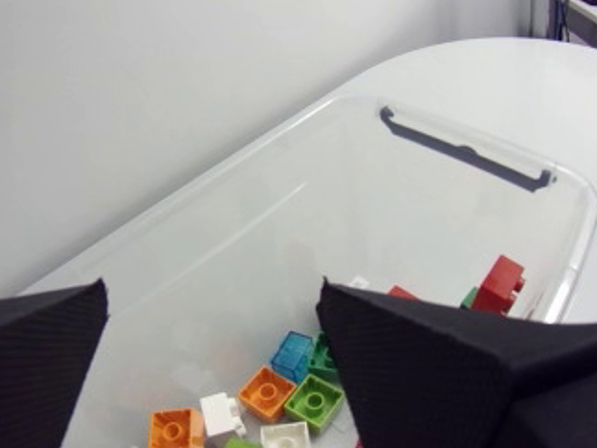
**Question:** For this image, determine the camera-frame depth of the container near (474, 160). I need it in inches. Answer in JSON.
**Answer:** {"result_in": 9.4}

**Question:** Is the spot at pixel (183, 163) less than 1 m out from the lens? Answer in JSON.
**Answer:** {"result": true}

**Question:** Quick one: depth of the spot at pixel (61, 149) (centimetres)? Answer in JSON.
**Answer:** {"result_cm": 39.5}

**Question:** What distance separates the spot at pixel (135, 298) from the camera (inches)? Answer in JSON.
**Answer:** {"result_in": 8.4}

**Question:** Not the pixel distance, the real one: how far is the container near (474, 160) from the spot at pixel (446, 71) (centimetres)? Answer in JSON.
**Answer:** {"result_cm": 50.8}

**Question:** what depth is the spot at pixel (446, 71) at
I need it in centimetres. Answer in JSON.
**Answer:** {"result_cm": 66.9}

